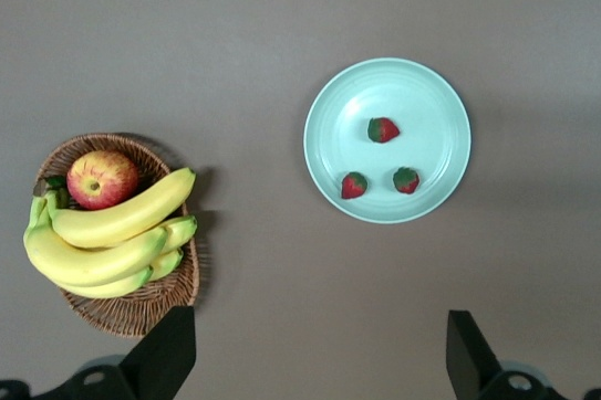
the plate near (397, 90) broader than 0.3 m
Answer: Nope
